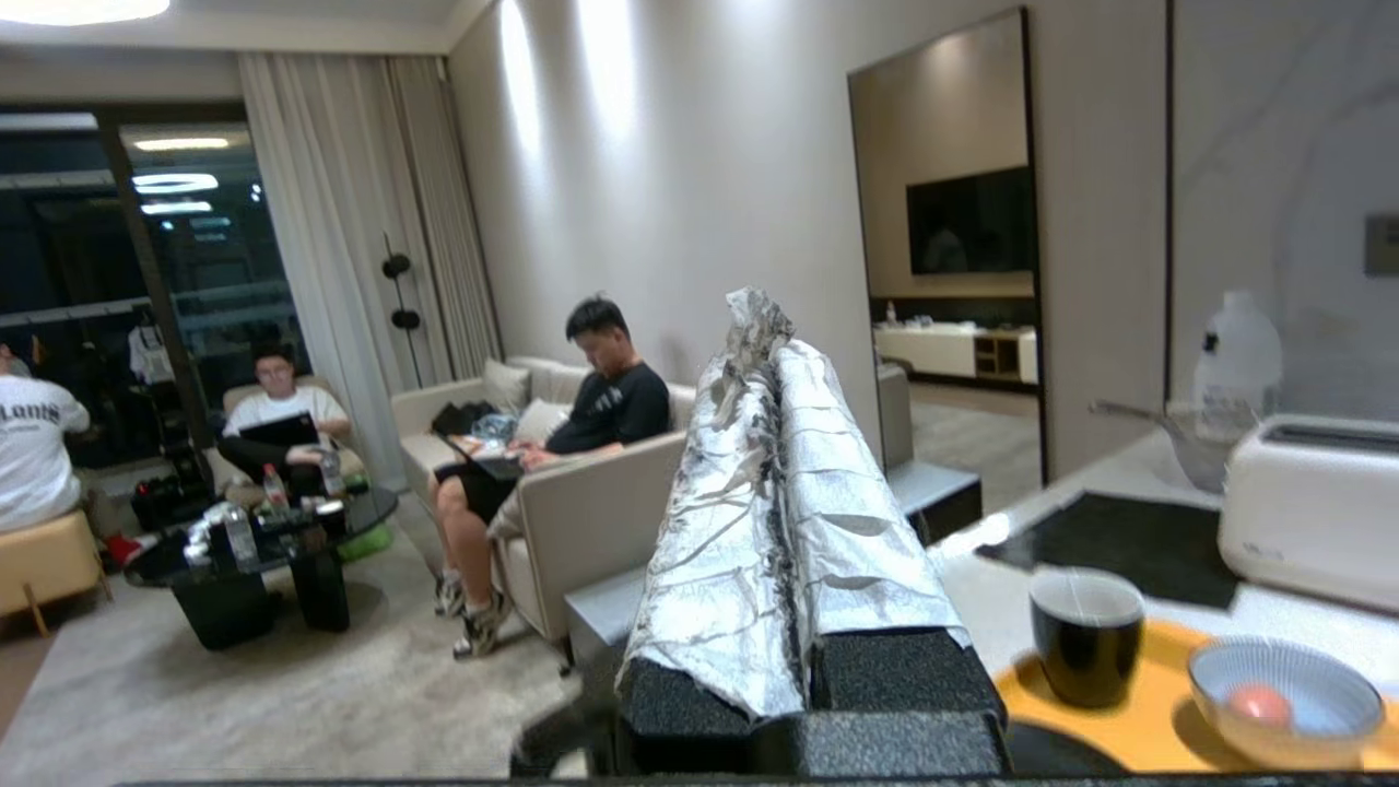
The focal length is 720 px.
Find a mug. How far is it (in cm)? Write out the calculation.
Position in the image: (1086, 635)
Edge pixels: (1086, 567), (1086, 708)
Size in the image = 708 - 567 = 141 px
True size ~ 12.3 cm
Depth = focal length * true size / size in the image = 720 * 12.3 / 141 = 62.8 cm
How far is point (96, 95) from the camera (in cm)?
375.9
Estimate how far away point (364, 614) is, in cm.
305.4
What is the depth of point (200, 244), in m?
4.10
